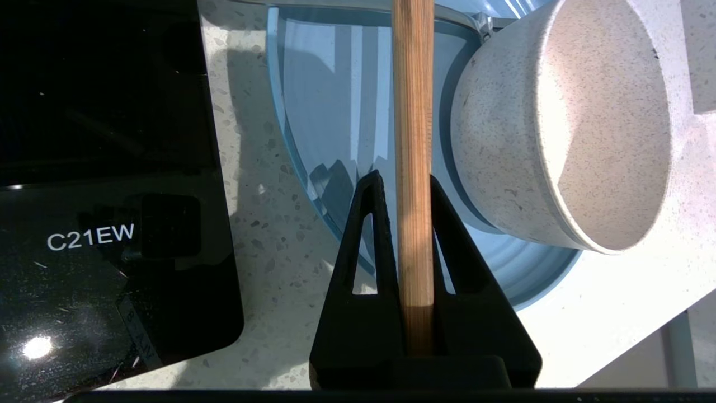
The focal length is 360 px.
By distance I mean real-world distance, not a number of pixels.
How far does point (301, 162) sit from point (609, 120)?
0.556 ft

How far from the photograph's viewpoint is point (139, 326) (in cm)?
10.8

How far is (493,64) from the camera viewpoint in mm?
143

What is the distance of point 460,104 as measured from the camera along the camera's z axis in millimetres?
156

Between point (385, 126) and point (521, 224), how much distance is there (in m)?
0.07

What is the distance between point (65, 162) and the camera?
4.08 inches

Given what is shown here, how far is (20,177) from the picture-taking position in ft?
0.32

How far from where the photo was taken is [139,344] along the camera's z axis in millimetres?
108

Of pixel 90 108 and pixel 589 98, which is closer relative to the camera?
pixel 90 108

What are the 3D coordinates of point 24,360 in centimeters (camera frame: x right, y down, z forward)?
(-8.8, 4.1, 9.5)

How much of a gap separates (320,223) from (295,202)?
13 millimetres

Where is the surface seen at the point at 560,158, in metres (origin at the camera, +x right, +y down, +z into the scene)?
(0.116, -0.028, 0.207)

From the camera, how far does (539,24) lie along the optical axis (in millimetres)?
128

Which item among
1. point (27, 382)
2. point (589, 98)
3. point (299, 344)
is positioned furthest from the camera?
point (589, 98)

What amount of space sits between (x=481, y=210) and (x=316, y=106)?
86 millimetres

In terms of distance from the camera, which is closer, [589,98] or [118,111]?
[118,111]

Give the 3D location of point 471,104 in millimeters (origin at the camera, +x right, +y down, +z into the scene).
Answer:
(47, -42, 150)

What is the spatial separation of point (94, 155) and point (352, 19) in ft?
0.34

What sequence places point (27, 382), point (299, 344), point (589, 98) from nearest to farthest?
1. point (27, 382)
2. point (299, 344)
3. point (589, 98)

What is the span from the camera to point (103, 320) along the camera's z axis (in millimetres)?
104

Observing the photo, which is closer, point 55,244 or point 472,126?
point 55,244

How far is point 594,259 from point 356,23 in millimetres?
220

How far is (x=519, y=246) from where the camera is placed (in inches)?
7.55
